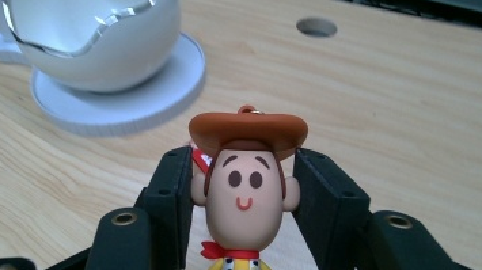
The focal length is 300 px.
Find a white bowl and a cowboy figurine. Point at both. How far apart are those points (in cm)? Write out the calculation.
White bowl: at (97, 42), depth ≈ 20.0 cm
Cowboy figurine: at (245, 191), depth ≈ 7.7 cm
Difference across the image ≈ 12.6 cm
Depth difference = 20.0 - 7.7 = 12.3 cm
Straight-line distance = sqrt(difference across the image^2 + depth difference^2) = sqrt(12.6^2 + 12.3^2) = 17.6 cm
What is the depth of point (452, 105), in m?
0.273
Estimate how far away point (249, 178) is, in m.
0.078
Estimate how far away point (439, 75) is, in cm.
30.0
